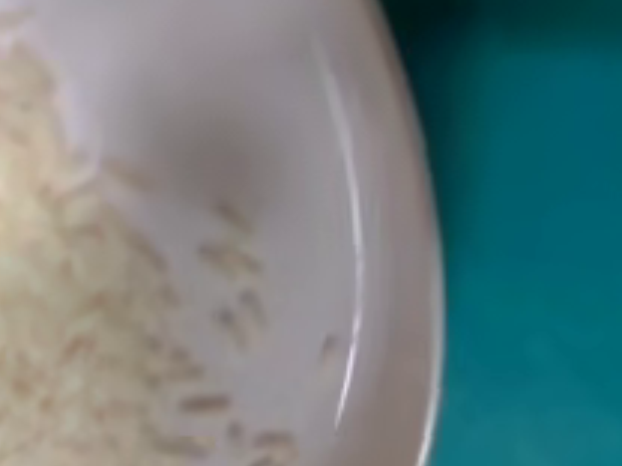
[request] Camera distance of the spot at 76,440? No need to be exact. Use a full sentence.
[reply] From the lens, the spot at 76,440 is about 142 mm away.
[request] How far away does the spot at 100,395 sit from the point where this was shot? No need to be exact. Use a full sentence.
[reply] The z-distance from the camera to the spot at 100,395 is 139 mm.
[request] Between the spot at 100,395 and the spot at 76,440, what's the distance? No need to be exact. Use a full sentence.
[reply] Measured point to point, the spot at 100,395 and the spot at 76,440 are 8 mm apart.
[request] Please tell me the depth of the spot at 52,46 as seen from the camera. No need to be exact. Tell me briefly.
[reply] The scene depth at the spot at 52,46 is 123 mm.
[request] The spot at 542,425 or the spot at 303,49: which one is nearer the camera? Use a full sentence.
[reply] The spot at 542,425 and the spot at 303,49 differ in depth, and the closer of them is the spot at 303,49.
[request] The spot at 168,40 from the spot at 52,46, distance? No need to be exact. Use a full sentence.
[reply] Taking depth into account, the spot at 168,40 and the spot at 52,46 are 14 mm apart.
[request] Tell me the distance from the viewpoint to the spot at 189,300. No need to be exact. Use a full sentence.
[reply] From where the picture was taken, the spot at 189,300 is about 132 mm away.
